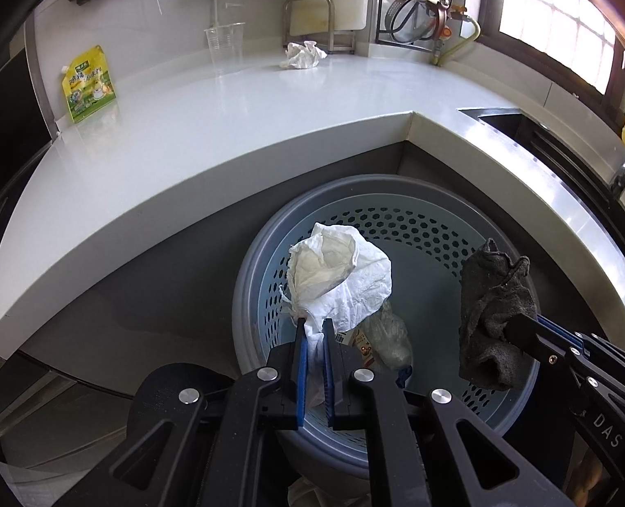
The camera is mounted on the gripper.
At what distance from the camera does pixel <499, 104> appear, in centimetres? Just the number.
35.6
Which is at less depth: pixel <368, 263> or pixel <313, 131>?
pixel <368, 263>
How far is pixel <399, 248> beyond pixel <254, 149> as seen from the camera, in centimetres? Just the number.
15.3
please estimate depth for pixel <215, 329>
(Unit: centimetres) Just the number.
25.9
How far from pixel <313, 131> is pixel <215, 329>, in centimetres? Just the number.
22.6
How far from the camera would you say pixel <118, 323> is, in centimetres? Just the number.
16.4
